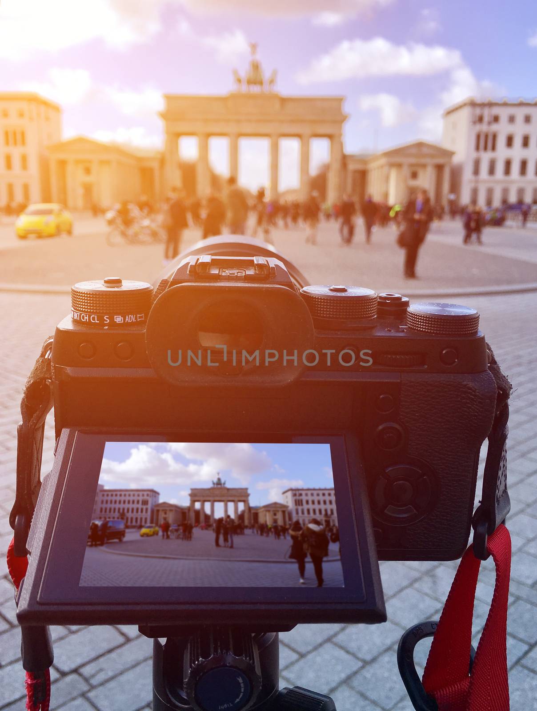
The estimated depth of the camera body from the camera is 285 millimetres.
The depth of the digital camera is 293 millimetres.
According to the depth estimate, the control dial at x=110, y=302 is 292 millimetres from the camera.
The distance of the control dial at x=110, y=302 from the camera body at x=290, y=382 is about 57 millimetres.
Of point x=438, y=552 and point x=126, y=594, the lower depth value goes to point x=126, y=594.
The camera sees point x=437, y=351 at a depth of 294 millimetres.
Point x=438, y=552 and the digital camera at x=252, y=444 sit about 70 millimetres from each other.
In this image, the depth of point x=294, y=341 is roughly 281 millimetres.
